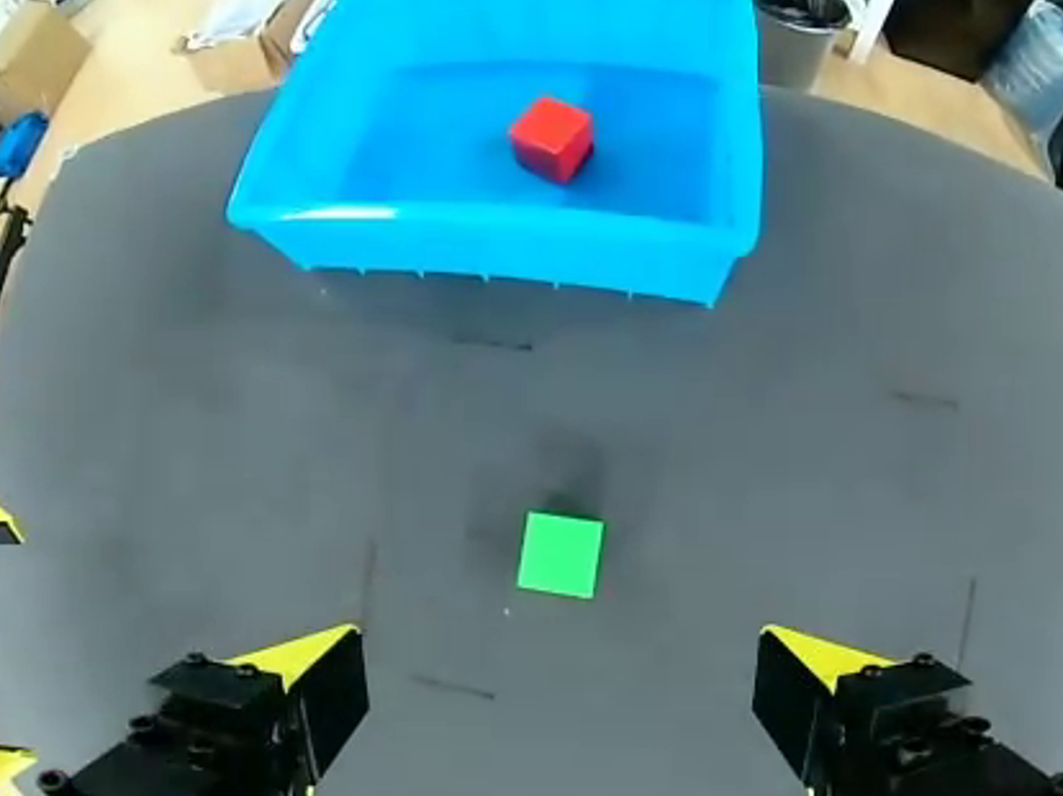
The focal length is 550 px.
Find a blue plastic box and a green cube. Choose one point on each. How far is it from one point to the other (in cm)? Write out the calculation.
Blue plastic box: pixel (499, 255), depth ≈ 21.9 cm
Green cube: pixel (555, 555), depth ≈ 20.2 cm
Gap across the image ≈ 12.5 cm
Depth gap = 21.9 - 20.2 = 1.7 cm
Straight-line distance = √(gap across the image² + depth gap²) = √(12.5² + 1.7²) = 12.6 cm
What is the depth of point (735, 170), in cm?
17.4
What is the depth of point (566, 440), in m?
0.24
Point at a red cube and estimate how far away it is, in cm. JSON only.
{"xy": [550, 137], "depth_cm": 22.1}
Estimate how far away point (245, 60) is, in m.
0.92
